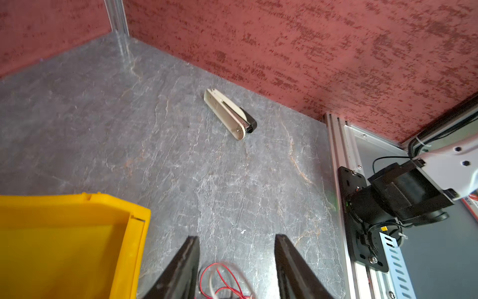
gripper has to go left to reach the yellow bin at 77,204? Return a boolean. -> true
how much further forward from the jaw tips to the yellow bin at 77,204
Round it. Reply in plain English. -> To be level with the yellow bin at 77,204, the gripper must still advance 7 cm.
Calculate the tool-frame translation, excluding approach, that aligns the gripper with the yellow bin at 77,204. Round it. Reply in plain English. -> To center the yellow bin at 77,204 on the tool axis, the gripper moves 17 cm to the left and 4 cm down.
